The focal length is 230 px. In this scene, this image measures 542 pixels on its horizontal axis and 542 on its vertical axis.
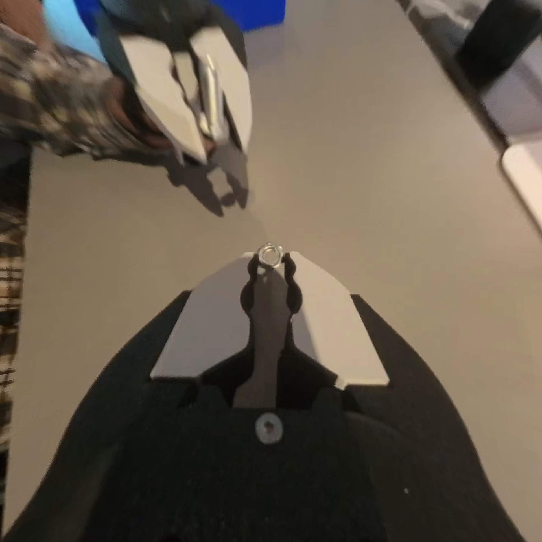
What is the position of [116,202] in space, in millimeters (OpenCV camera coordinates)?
(-185, -82, 271)

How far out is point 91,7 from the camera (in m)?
0.29

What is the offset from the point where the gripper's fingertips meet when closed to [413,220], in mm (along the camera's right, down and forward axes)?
(164, -49, 118)

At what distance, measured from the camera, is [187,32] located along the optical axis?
0.16 m

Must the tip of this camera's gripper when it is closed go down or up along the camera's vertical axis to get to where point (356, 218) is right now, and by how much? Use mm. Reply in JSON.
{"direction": "up", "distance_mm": 51}

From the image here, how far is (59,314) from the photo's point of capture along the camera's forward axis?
0.760 feet

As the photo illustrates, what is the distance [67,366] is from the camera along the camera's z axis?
21.7 cm

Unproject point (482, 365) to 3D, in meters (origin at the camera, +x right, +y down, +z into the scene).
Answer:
(0.200, 0.089, 0.215)

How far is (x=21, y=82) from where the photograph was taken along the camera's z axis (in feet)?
0.78

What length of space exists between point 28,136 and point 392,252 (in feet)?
1.49

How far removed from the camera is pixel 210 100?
12.3 centimetres

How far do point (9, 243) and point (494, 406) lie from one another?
0.53 m

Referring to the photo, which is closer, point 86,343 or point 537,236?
point 86,343

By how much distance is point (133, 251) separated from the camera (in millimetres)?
252

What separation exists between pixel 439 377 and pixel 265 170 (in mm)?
286

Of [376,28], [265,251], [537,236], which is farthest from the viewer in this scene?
[376,28]

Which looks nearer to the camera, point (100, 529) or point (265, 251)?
point (100, 529)

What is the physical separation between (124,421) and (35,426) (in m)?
0.25

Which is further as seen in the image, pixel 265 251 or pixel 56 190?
pixel 56 190

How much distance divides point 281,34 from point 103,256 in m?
0.42

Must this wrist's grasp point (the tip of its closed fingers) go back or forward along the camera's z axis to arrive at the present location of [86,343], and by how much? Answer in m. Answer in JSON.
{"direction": "forward", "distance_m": 0.079}

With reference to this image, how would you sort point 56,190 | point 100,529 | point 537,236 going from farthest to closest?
1. point 56,190
2. point 537,236
3. point 100,529

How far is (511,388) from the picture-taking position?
0.685 feet

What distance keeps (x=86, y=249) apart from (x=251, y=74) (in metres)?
0.33

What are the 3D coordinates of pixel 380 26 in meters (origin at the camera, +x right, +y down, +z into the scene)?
(0.175, -0.390, 0.364)

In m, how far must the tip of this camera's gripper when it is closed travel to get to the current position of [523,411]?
0.27

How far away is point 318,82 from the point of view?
0.33 metres
